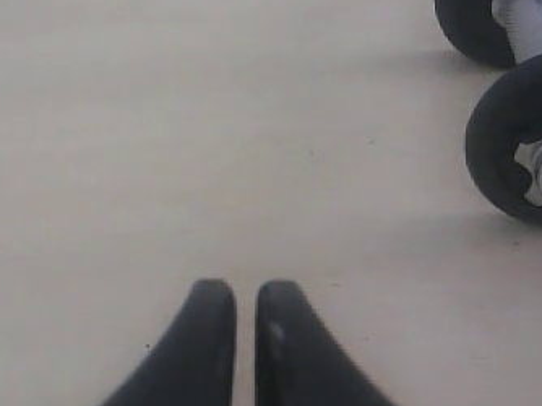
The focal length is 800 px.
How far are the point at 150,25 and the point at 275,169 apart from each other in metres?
0.211

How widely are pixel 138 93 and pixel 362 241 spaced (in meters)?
0.201

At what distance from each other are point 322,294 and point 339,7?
289 millimetres

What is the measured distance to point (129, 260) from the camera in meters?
0.384

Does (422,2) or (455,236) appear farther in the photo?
(422,2)

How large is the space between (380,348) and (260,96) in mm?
210

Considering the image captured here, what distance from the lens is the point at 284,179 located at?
0.423 metres

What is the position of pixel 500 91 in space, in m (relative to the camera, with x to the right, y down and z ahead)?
(0.092, -0.045, 0.322)

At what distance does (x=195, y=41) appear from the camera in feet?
1.825

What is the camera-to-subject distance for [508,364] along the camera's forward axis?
0.319 metres

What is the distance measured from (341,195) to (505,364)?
4.89 inches

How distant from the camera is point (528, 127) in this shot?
324mm

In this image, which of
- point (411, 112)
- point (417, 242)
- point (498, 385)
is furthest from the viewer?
point (411, 112)

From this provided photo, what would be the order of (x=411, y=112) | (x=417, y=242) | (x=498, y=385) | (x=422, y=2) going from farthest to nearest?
(x=422, y=2) → (x=411, y=112) → (x=417, y=242) → (x=498, y=385)

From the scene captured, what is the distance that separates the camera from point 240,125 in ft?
1.532

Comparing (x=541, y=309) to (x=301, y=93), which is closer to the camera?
(x=541, y=309)

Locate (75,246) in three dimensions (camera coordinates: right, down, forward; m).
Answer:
(-0.097, 0.021, 0.396)

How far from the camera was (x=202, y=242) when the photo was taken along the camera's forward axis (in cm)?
38.9

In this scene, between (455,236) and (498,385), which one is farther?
(455,236)

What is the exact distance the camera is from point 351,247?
0.378 metres

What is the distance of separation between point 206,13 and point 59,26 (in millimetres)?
112

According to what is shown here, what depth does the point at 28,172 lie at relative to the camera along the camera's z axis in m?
0.447

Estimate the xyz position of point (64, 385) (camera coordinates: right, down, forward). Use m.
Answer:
(-0.084, 0.074, 0.330)
